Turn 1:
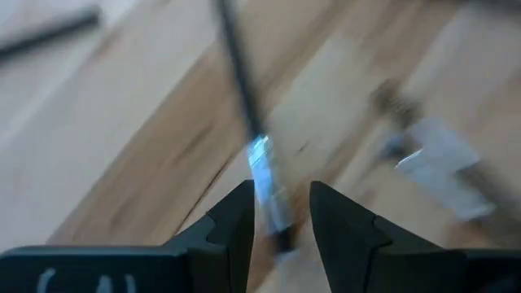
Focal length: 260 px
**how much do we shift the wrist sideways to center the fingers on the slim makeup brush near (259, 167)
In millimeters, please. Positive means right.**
-12

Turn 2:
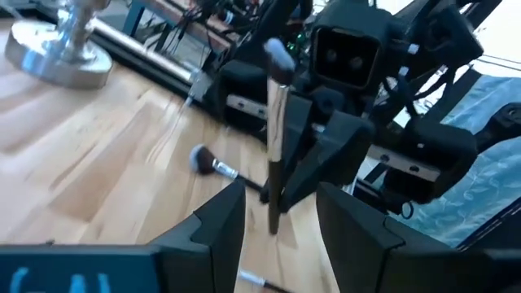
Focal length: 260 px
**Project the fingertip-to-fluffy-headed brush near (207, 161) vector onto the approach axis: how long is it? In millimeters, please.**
291

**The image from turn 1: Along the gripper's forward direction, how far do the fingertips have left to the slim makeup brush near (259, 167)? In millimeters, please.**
13

